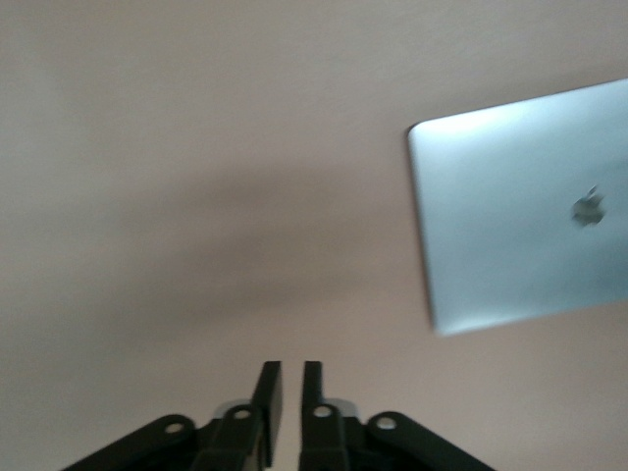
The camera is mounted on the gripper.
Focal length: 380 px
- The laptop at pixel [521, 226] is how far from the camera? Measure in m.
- About 0.355 m
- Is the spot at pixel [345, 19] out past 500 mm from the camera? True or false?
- False
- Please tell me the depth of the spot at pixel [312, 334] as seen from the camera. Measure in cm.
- About 38.9 cm
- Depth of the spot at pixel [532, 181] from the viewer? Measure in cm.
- About 34.1 cm
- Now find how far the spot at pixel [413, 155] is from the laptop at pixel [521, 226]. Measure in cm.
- About 12.6 cm
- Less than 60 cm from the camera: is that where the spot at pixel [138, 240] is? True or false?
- True
